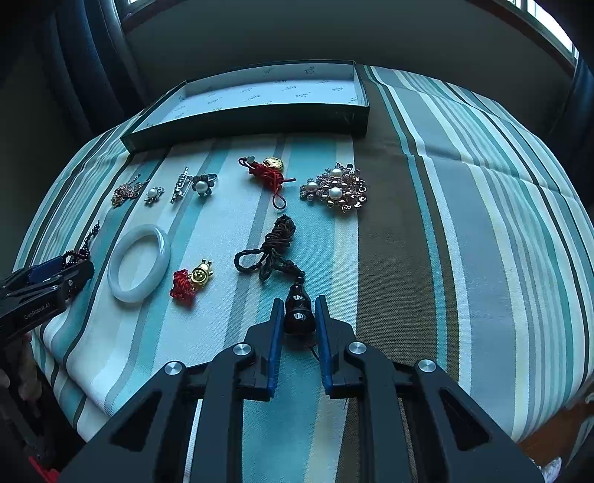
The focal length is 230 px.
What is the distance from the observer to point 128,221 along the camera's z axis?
0.594ft

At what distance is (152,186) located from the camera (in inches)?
8.00

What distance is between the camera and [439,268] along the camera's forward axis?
0.429 feet

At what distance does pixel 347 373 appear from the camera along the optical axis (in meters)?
0.070

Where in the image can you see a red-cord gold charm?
(269,173)

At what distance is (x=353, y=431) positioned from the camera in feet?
0.293

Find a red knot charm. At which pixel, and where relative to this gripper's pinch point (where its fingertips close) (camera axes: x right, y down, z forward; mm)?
[191, 281], offset (-73, -15, 9)

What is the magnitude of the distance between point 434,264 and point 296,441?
137 mm

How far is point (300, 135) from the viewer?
0.215 metres

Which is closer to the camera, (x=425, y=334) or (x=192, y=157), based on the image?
(x=425, y=334)

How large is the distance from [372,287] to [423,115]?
0.260m

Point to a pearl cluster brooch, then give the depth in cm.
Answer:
(336, 191), 15.6 cm

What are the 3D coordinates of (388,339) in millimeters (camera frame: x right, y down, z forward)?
(50, 51, 114)

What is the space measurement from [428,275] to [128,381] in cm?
22.0

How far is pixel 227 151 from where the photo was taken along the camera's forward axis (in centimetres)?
21.4

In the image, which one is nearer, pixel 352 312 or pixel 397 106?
pixel 352 312

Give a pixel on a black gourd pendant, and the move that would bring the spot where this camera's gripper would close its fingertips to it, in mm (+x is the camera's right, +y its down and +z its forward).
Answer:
[299, 310], offset (-1, -4, -14)

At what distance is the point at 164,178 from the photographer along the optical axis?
0.206 metres

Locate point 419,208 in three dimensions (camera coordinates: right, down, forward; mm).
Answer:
(92, -31, 156)

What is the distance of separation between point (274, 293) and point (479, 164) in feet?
0.838

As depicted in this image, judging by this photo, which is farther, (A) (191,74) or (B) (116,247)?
(A) (191,74)
